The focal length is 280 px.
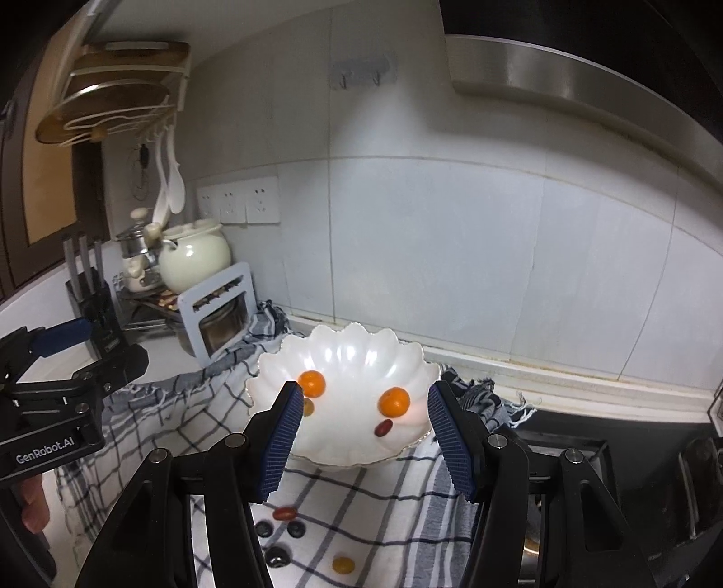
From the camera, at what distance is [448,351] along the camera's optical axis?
1.576 ft

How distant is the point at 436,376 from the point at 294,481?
249 mm

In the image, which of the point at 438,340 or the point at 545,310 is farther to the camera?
the point at 438,340

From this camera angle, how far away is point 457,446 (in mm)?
79

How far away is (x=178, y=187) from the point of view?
0.412 m

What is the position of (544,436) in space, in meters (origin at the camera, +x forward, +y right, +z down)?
(0.295, 0.244, 0.171)

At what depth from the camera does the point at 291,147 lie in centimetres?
41.2

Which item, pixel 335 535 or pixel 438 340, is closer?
pixel 335 535

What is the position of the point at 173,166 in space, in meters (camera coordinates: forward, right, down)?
(0.393, -0.376, -0.282)

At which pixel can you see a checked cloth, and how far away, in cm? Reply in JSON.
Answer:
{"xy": [398, 493], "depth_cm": 28.5}

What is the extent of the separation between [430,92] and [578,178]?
24.2 cm

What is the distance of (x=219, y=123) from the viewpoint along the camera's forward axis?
431 mm

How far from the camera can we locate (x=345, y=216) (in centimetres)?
44.1

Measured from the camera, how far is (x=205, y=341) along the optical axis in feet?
1.540

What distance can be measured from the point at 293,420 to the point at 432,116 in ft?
1.319

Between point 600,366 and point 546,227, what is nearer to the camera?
point 546,227

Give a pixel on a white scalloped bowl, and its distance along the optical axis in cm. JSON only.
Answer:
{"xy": [353, 353], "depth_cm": 49.1}

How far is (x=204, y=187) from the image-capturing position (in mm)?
519

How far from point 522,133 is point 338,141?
0.279 m

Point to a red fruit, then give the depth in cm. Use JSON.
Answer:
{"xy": [384, 428], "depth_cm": 36.3}
